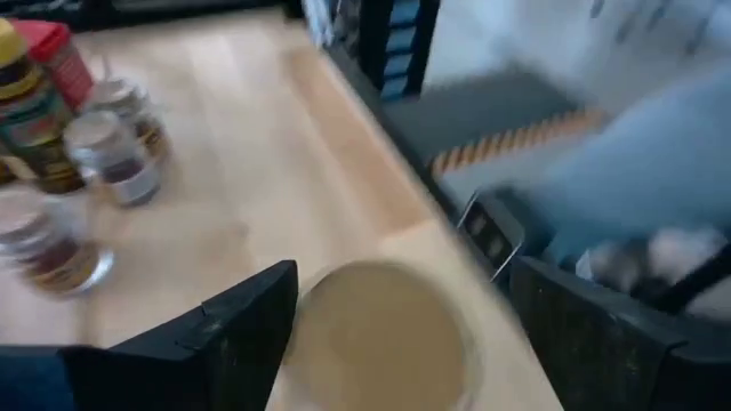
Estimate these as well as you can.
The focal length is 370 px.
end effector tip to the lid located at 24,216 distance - 20.2cm
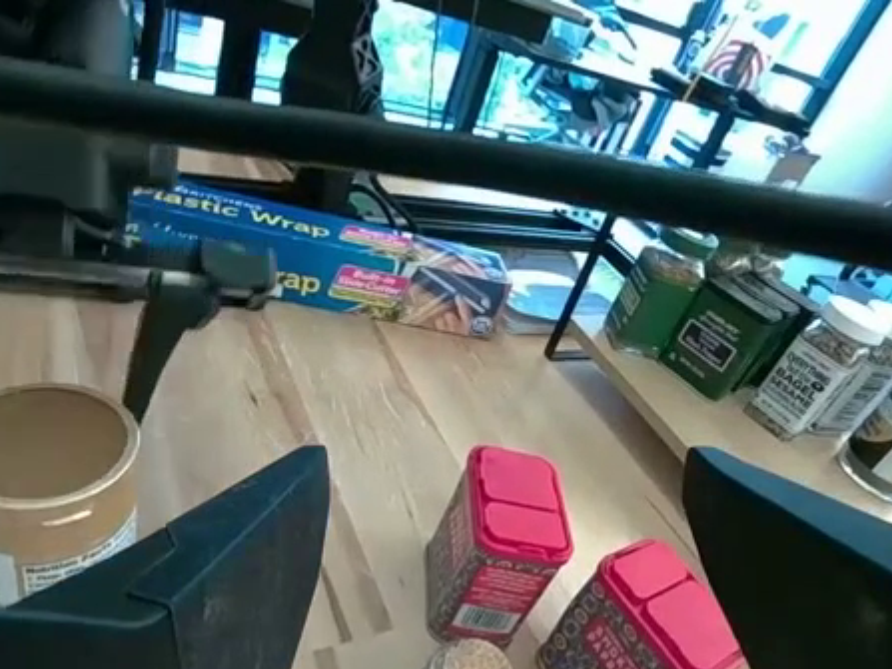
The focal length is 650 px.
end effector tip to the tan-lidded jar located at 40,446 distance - 19.6cm
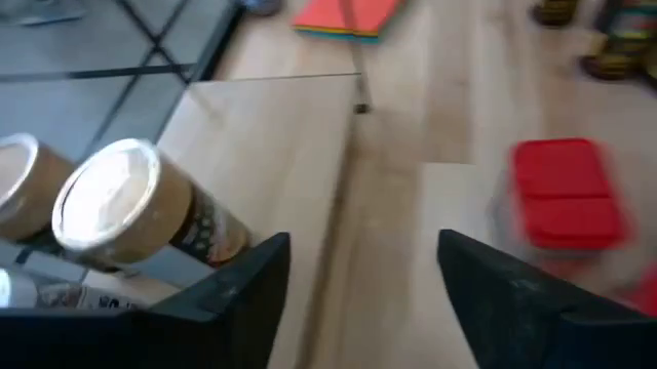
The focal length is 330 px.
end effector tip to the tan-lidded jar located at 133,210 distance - 10.7cm
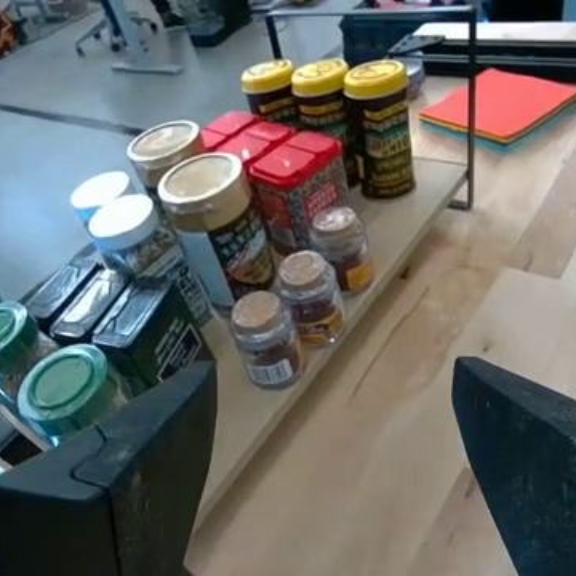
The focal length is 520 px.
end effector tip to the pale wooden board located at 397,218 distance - 34.8cm
